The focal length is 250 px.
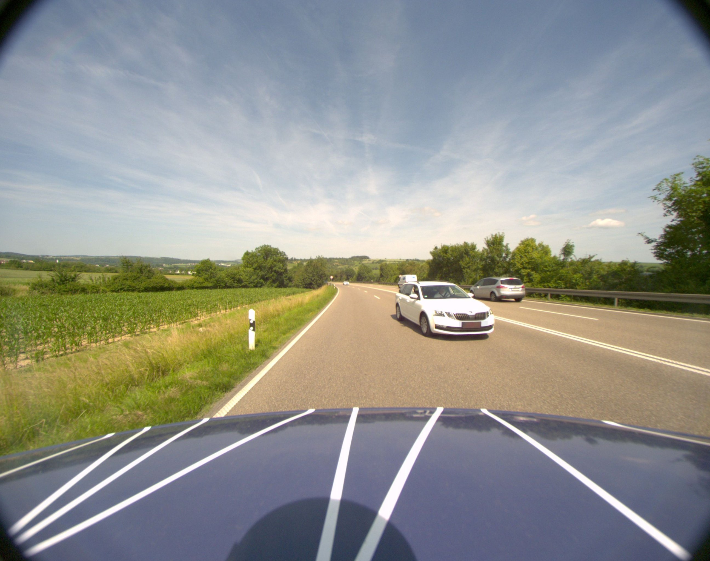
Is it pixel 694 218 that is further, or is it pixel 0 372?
pixel 694 218

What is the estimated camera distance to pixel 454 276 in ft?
122

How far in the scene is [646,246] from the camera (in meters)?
12.5

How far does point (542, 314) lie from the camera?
11072mm

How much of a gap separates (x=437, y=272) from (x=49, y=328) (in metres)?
42.2

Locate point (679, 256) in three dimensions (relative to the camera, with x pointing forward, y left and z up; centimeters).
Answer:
(1290, -1671, 140)

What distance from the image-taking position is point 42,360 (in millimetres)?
7875

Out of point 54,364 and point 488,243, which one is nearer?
point 54,364

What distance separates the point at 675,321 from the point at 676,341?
4490mm

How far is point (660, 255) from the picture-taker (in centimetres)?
1321

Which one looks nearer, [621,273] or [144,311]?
[621,273]

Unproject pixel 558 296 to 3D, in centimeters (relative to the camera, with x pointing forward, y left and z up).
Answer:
(1817, -1470, -99)

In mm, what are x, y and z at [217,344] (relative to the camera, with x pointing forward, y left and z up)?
(6802, 3777, -1665)

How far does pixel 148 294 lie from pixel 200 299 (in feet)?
32.8

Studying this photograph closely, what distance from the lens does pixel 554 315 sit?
10802mm

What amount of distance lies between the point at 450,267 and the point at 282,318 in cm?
3492

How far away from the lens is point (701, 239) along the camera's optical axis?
447 inches

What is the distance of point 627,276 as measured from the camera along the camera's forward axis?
14624 millimetres

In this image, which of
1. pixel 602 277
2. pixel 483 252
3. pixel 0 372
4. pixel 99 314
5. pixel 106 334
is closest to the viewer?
pixel 0 372

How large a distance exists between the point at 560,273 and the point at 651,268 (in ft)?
15.1

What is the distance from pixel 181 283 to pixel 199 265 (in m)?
5.91

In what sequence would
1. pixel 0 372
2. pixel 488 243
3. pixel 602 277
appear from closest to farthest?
1. pixel 0 372
2. pixel 602 277
3. pixel 488 243

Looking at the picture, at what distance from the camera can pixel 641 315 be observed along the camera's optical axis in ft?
34.2
